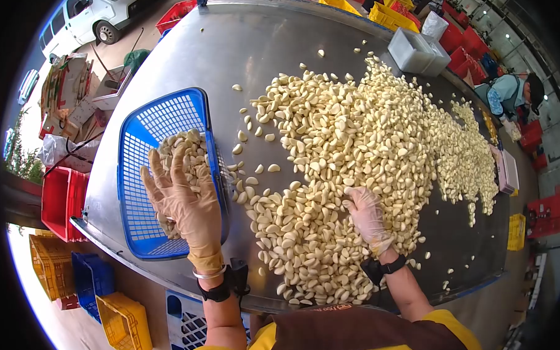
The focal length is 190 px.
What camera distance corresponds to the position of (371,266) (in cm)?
36.3

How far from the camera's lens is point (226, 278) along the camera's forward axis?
0.28 metres

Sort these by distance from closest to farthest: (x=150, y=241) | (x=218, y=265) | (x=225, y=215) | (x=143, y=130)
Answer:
(x=218, y=265) → (x=225, y=215) → (x=150, y=241) → (x=143, y=130)

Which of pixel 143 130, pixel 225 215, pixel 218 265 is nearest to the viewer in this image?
pixel 218 265

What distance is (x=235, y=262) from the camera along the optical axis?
30.6cm

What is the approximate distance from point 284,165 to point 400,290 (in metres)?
0.43

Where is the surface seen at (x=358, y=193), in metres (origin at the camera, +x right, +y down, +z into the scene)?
(0.184, 0.043, 0.419)

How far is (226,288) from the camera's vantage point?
0.891ft

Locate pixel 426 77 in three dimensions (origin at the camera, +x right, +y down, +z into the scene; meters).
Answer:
(0.750, -0.521, 0.666)

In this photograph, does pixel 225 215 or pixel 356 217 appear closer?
pixel 225 215

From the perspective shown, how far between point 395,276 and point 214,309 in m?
0.38

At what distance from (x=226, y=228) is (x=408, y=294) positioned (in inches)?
16.07

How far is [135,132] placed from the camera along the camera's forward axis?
14.41 inches

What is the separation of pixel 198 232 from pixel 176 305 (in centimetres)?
128.1

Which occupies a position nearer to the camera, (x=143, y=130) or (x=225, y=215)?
(x=225, y=215)

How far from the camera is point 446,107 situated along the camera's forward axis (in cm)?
66.9

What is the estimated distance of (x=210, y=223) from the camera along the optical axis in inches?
9.36

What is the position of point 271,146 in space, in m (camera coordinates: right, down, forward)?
(-0.022, -0.077, 0.510)

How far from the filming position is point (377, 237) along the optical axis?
0.36 metres

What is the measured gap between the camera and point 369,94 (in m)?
0.53

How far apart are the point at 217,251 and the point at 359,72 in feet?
2.45

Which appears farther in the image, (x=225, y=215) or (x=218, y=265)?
(x=225, y=215)

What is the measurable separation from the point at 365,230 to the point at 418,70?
2.619ft
